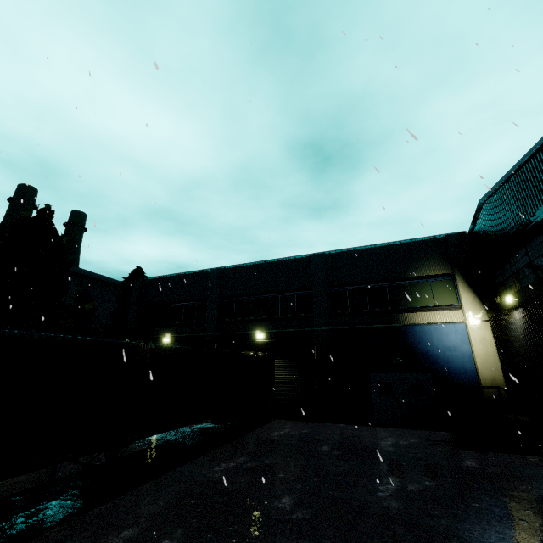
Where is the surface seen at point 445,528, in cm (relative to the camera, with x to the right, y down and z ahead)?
(339, 499, 528)

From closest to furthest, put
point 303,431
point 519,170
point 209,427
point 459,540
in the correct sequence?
point 459,540 → point 519,170 → point 303,431 → point 209,427

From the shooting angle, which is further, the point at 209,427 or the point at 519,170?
the point at 209,427

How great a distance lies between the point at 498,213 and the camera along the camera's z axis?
11812 mm

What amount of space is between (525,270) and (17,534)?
16407 mm

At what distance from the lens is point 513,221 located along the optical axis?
1066cm

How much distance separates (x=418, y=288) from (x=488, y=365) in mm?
4812

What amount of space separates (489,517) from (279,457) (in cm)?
576

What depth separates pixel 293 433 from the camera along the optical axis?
41.8ft

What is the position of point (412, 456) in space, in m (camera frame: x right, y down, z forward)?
(4.94, 6.46, 9.50)

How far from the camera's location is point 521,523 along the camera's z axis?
215 inches

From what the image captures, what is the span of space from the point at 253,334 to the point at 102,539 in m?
13.6

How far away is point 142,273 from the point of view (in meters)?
27.5

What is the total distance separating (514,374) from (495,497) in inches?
318

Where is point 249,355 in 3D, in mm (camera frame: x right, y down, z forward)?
(-1146, 4305, 13844)

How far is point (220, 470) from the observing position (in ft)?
26.9

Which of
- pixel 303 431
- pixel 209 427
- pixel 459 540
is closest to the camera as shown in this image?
pixel 459 540

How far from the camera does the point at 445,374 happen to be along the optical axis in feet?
45.4

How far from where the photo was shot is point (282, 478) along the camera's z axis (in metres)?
7.63

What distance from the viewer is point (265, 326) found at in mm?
18297

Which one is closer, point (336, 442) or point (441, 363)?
point (336, 442)

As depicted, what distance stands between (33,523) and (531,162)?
1642cm

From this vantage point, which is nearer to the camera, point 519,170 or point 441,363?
point 519,170
